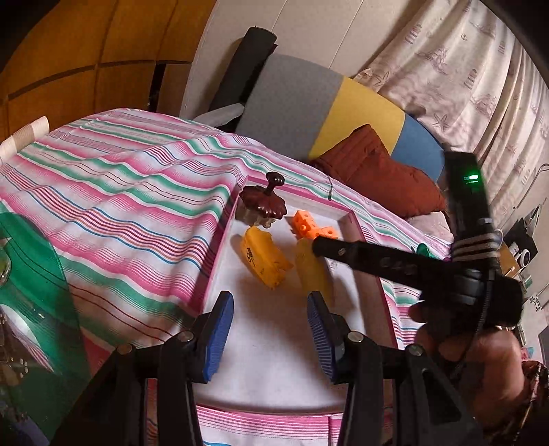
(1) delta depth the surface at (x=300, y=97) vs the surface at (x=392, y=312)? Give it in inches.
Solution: 22.5 in
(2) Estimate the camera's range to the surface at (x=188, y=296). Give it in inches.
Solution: 6.5 in
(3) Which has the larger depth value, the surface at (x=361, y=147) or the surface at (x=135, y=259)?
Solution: the surface at (x=361, y=147)
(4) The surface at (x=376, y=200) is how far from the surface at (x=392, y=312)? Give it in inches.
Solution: 17.2 in
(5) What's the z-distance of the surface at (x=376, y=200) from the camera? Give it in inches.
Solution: 23.1 in
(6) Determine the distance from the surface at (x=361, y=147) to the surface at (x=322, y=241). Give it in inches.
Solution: 21.2 in
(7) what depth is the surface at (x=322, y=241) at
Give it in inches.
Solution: 7.2 in
